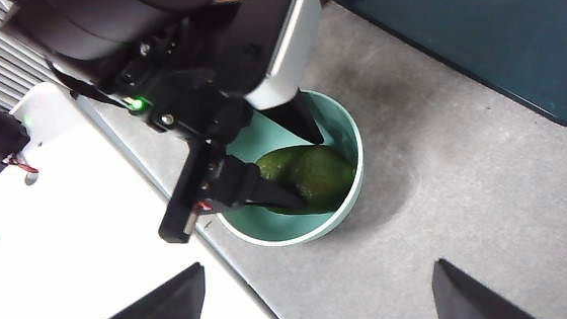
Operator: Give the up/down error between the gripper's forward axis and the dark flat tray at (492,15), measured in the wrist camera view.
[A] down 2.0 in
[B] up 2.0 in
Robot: [B] up 2.0 in
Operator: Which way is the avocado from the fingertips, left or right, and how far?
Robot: left 0.4 in
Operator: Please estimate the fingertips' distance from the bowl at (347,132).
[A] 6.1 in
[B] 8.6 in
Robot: [B] 8.6 in
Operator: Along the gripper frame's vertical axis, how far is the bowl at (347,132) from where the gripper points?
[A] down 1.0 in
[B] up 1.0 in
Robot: [A] down 1.0 in
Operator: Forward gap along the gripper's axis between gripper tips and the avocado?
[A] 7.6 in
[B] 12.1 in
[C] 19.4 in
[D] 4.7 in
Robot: [A] 7.6 in
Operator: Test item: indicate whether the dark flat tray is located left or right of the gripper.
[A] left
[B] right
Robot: [B] right
